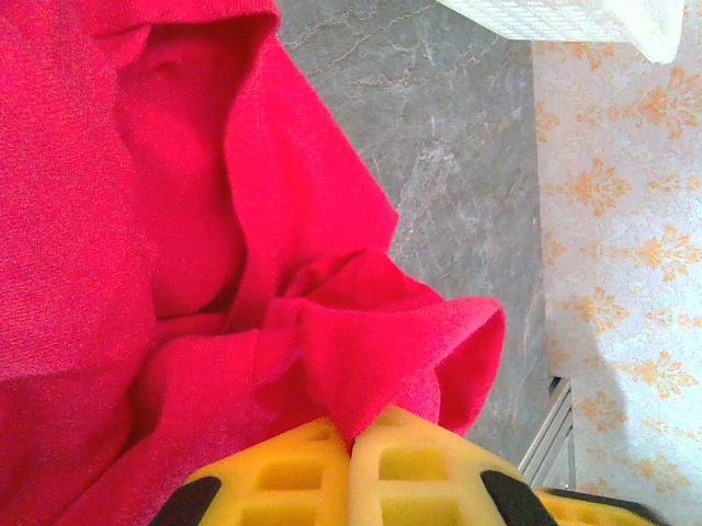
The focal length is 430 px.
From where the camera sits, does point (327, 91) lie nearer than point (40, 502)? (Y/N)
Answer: N.
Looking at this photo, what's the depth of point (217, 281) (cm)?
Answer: 15.1 cm.
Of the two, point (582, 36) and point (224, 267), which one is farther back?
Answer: Point (582, 36).
